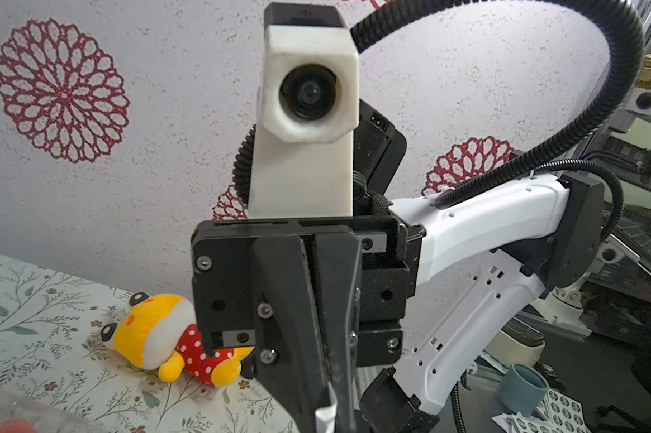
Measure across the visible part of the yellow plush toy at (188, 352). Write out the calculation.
Real size ≈ 17.0 cm
Endpoints: (130, 311), (231, 383)
Apparent size = √((231 - 130)² + (383 - 311)²) = 124 px
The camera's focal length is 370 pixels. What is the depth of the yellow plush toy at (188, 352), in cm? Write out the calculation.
Depth = focal length · real size / apparent size = 370 · 17.0 / 124 = 50.7 cm
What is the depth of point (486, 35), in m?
0.59
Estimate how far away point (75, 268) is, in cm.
71.4
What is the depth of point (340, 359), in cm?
12.0
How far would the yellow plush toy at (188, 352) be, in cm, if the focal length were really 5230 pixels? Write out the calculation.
Depth = focal length · real size / apparent size = 5230 · 17.0 / 124 = 717.0 cm
